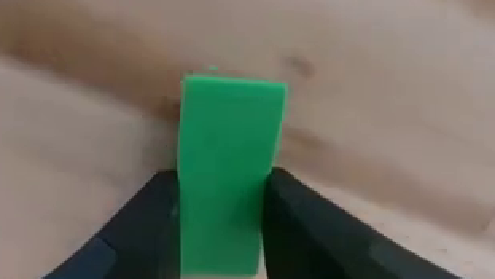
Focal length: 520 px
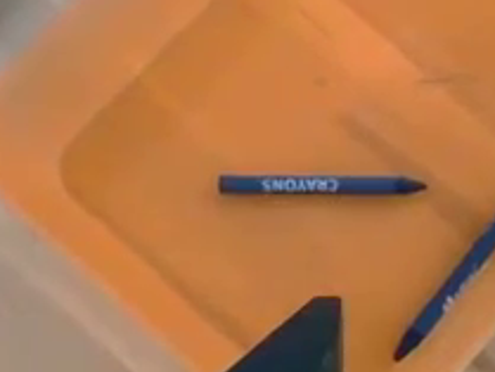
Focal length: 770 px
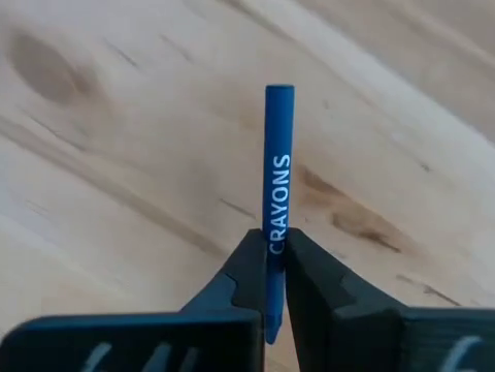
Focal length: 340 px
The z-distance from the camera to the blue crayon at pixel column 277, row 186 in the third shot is 3.7 inches.
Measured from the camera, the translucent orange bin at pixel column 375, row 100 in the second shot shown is 13.3 inches away.
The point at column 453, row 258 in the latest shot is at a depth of 5.2 inches.
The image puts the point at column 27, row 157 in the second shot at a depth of 13.6 inches.
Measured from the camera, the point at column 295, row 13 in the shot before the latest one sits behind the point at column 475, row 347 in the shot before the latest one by 2.7 inches.
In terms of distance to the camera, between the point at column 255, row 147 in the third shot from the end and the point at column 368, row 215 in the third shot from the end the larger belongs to the point at column 368, row 215 in the third shot from the end.
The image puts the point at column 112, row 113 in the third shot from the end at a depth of 4.2 inches.
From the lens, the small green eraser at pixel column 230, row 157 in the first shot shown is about 3.9 inches away.
